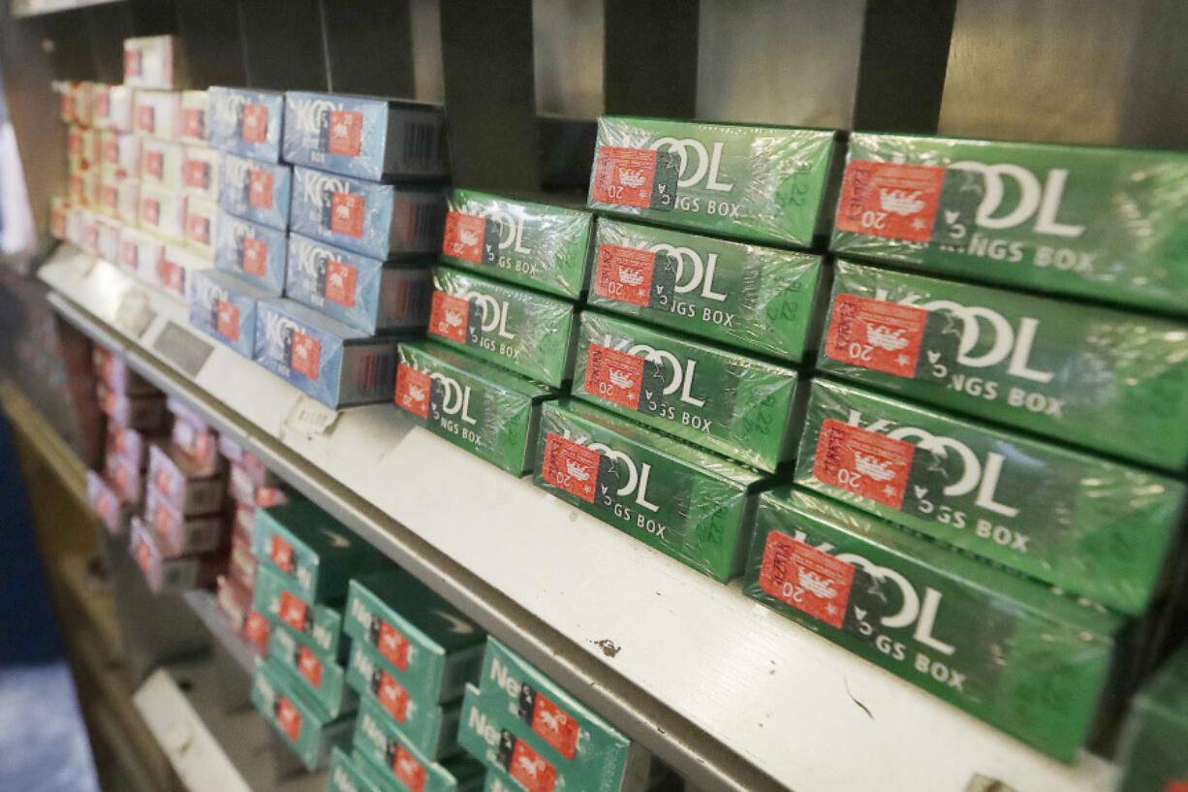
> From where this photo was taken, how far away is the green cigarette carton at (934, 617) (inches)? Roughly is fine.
~6 inches
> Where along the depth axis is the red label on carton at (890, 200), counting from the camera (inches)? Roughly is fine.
~6 inches
